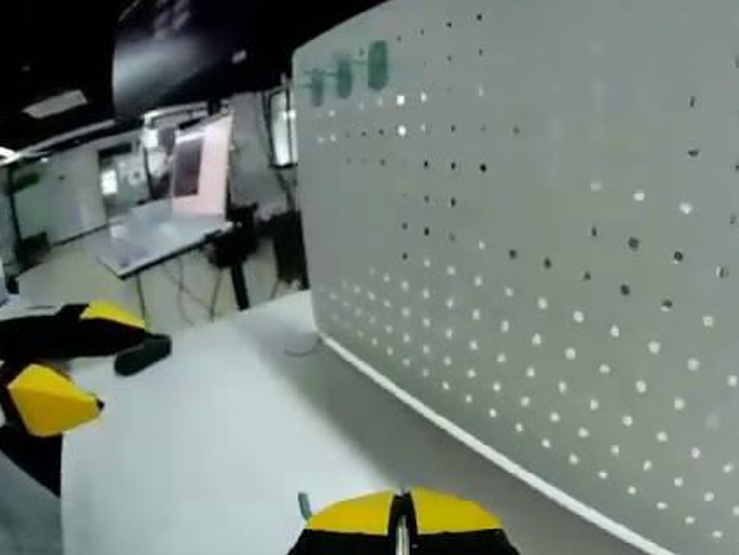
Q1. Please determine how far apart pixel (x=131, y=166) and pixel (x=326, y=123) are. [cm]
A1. Straight line: 580.3 cm.

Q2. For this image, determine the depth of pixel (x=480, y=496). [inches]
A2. Roughly 9.4 in from the viewpoint.

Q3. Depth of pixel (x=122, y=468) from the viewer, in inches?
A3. Depth: 10.6 in.

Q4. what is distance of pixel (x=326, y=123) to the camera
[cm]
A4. 35.2 cm.

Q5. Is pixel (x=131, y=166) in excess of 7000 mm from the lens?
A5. no

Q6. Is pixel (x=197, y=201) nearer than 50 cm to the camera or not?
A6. no

